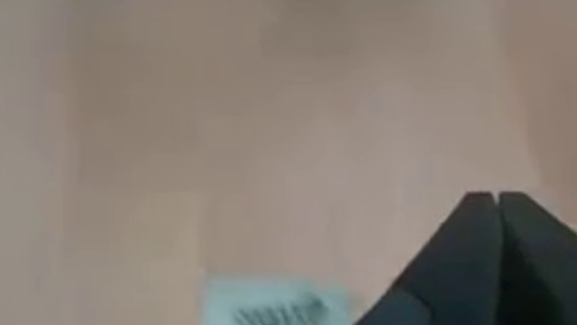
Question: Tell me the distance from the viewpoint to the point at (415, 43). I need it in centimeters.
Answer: around 32.2 centimeters

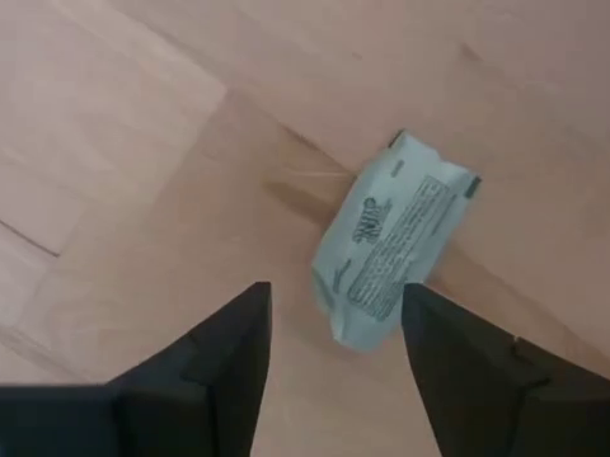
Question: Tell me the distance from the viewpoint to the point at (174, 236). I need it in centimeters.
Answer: around 12.5 centimeters

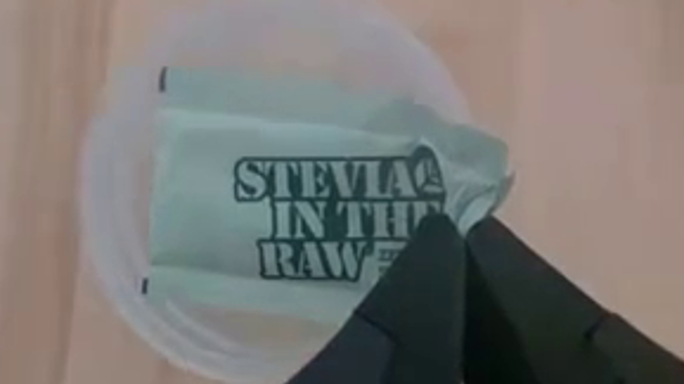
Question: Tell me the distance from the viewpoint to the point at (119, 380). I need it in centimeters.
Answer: around 25.5 centimeters

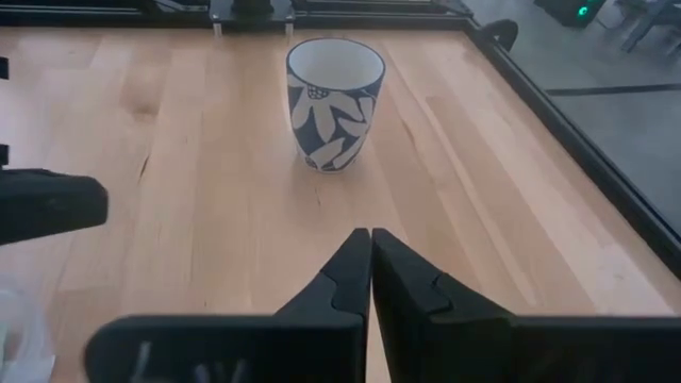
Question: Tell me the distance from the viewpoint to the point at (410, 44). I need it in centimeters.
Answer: around 56.2 centimeters

